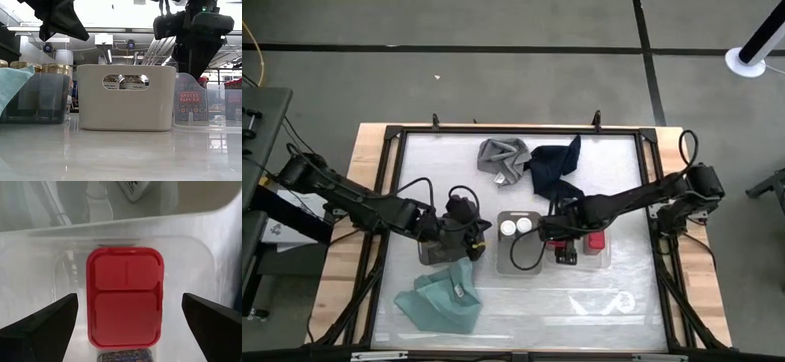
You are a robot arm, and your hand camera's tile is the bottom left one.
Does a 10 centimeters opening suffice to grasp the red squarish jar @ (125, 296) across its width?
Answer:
yes
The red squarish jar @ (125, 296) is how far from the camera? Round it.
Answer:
approximately 10 centimeters
